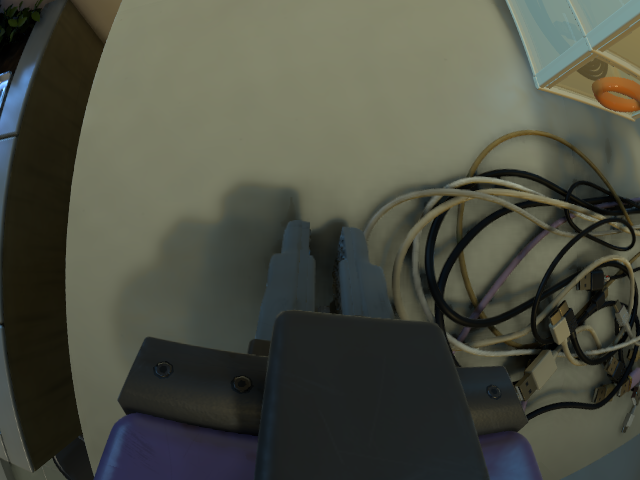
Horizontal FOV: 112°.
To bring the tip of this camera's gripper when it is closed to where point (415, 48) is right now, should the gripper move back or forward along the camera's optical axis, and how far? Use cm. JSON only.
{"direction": "forward", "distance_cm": 2.5}

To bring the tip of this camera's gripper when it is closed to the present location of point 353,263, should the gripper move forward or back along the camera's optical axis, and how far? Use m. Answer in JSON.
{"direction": "back", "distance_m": 0.032}

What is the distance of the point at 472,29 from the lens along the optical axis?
0.189 meters

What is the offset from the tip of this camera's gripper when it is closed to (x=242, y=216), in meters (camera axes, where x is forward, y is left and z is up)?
(0.007, 0.041, 0.016)

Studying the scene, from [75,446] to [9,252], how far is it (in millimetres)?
738

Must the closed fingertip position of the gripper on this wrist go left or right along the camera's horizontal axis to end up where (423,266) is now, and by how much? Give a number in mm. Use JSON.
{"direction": "right", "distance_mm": 55}

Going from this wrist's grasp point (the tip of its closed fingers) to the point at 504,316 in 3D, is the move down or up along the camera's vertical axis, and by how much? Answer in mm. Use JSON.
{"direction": "down", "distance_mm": 37}

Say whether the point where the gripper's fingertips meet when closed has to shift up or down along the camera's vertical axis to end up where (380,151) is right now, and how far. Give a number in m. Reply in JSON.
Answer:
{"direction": "up", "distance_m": 0.053}

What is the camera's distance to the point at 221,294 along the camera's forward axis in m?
0.161

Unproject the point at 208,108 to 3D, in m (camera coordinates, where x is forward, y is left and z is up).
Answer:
(0.168, 0.063, 0.074)

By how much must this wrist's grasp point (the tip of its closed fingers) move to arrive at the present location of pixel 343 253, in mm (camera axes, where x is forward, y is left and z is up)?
(-20, -9, -2)

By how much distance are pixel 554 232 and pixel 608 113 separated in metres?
0.158

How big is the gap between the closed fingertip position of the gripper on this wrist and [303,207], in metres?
0.025

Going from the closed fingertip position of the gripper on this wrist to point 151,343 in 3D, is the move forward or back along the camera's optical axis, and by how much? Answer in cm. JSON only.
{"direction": "back", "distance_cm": 9.1}

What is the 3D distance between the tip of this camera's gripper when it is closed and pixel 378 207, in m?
0.039

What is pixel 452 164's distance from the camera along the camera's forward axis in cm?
17.8

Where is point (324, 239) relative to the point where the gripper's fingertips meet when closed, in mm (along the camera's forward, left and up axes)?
(10, -1, 4)

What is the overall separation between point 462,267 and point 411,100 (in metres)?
0.102

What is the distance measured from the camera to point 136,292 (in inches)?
6.18

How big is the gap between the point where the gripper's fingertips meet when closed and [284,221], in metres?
0.025
